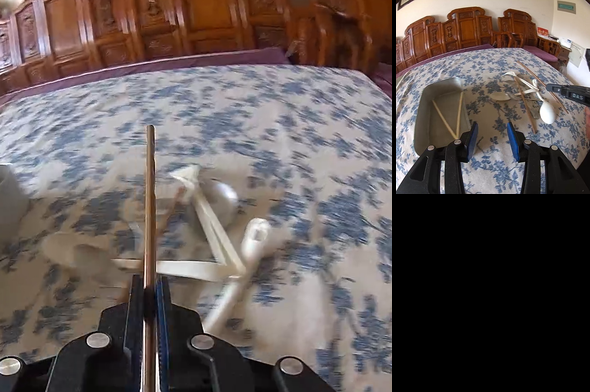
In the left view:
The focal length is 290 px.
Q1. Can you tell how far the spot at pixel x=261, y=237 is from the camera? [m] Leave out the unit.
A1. 0.217

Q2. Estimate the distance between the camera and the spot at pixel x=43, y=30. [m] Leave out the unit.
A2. 1.169

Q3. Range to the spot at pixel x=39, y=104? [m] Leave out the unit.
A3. 0.588

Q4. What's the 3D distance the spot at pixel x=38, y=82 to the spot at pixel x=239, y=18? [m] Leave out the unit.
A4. 1.102

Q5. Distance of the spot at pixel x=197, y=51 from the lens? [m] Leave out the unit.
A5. 1.143

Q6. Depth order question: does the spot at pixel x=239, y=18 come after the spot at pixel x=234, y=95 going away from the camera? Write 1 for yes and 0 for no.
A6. 1

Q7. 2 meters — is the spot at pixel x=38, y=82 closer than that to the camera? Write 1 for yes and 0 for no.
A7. 1

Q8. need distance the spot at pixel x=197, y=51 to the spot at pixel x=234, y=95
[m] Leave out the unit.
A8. 0.836

